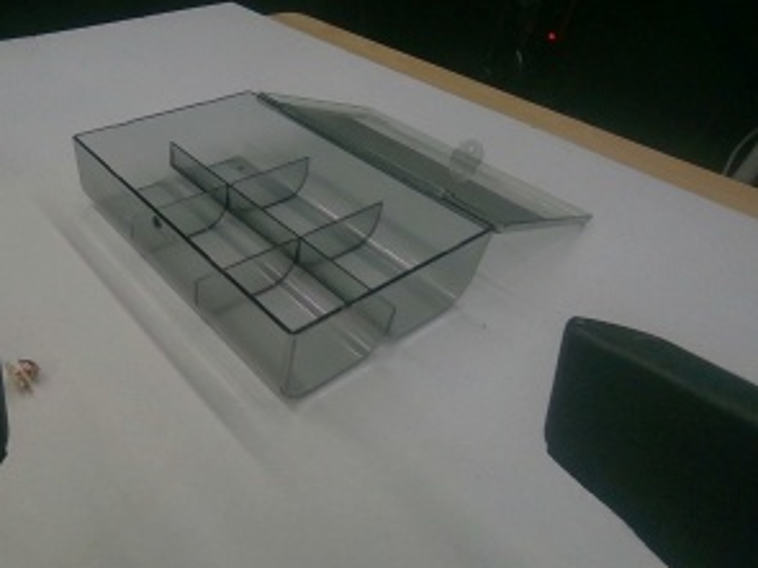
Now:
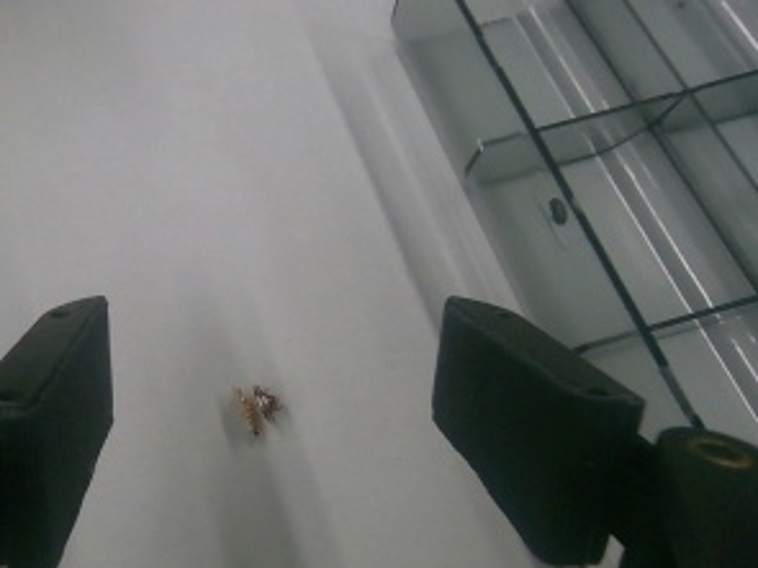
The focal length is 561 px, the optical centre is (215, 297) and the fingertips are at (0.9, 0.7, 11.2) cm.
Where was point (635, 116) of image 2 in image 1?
[213, 201]
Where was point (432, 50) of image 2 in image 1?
[113, 202]
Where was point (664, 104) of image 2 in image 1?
[221, 192]
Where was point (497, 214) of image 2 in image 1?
[163, 265]
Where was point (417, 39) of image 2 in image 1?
[103, 199]
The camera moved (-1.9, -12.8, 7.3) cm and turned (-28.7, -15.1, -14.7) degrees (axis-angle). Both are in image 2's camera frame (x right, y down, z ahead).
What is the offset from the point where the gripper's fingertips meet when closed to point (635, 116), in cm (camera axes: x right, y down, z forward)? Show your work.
Same point in image 1: (213, 201)
Lens distortion: small
Without the rotation = (213, 201) rotated by (28.7, 15.1, 14.7) degrees = (463, -133)
Disparity in y = -133 − 116 = -249 px
Pixels from centre = -133 − 297 = -430 px
Depth = (focal length × move down − pixels from centre × move ahead) ÷ disparity = (561 × (-12.8) − (-430) × 7.3) ÷ (-249) = (-7180.8 − (-3139)) ÷ (-249) = -4041.8 ÷ (-249) = 16.2 cm
Right of the camera ≈ 12.3 cm
Down from the camera ≈ -5.3 cm
From the fingertips = (right, down, depth) − fingertips = (12.3, -5.3, 16.2) − (0.9, 0.7, 11.2) = (11.4, -6.0, 5.0) cm
Would the fingertips close on that exact spot? no
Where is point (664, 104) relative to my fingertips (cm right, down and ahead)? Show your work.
Same point in image 1: (221, 192)
Lens distortion: small
Without the rotation = (221, 192) rotated by (28.7, 15.1, 14.7) degrees = (479, -146)
Disparity in y = -146 − 104 = -250 px
Pixels from centre = -146 − 297 = -443 px
Depth = (focal length × move down − pixels from centre × move ahead) ÷ disparity = (561 × (-12.8) − (-443) × 7.3) ÷ (-250) = (-7180.8 − (-3233.9)) ÷ (-250) = -3946.9 ÷ (-250) = 15.8 cm
Right of the camera ≈ 12.8 cm
Down from the camera ≈ -5.5 cm
From the fingertips = (right, down, depth) − fingertips = (12.8, -5.5, 15.8) − (0.9, 0.7, 11.2) = (11.9, -6.2, 4.6) cm
Would the fingertips close on that exact spot? no
